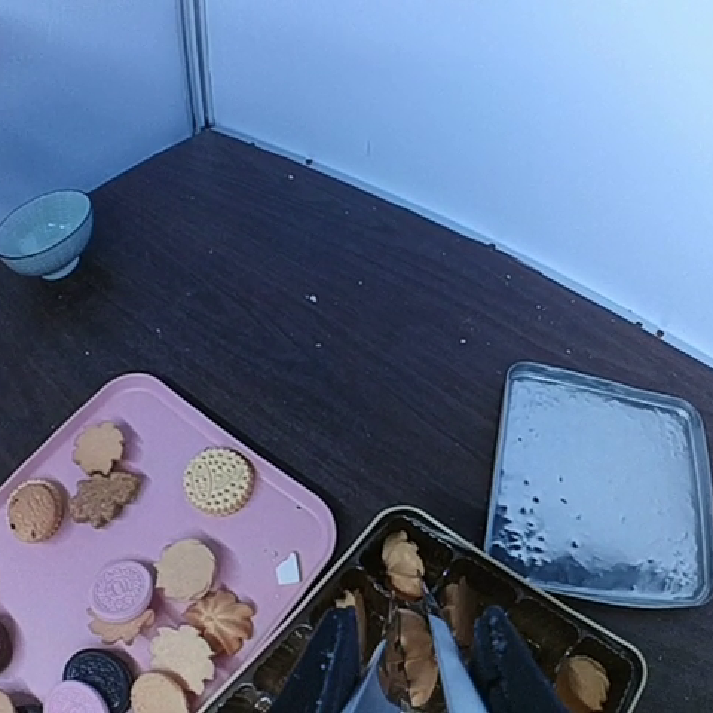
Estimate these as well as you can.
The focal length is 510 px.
If the next step is backing off from the ruffled tan cookie seen at (222, 620), which way, left or right in the camera image, should the gripper head?
Answer:
Right
In a list sorted by increasing x-coordinate, would an object exactly at the image centre come before or after the tan swirl cookie seen at (183, 654)?
Answer:
After
Is the right half of the image free of the ruffled tan cookie seen at (222, 620)?
Answer:
Yes
Would the tan swirl cookie seen at (183, 654) get closer to the centre if the camera's view shifted left?
Answer:
Yes
